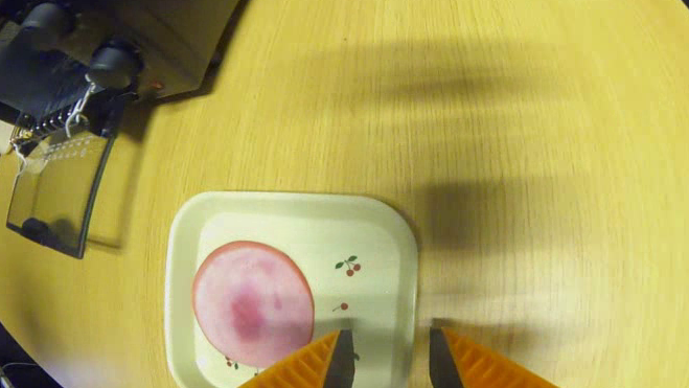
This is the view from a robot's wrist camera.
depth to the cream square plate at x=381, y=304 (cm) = 17
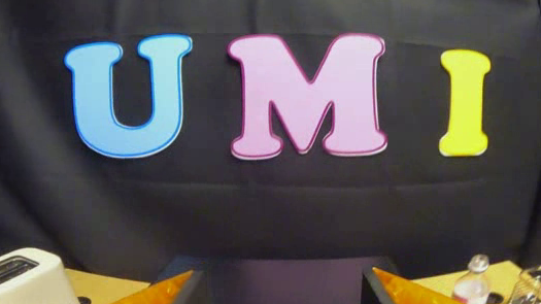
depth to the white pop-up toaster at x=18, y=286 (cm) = 37
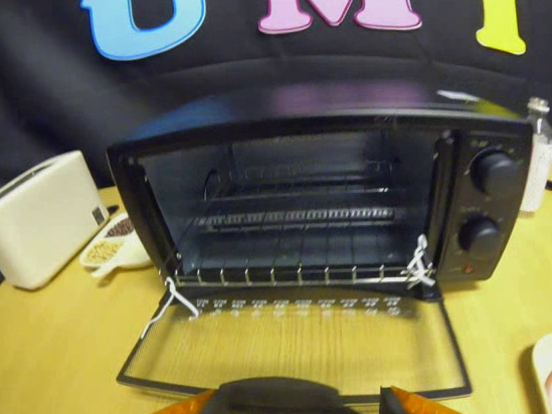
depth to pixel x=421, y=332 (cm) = 25
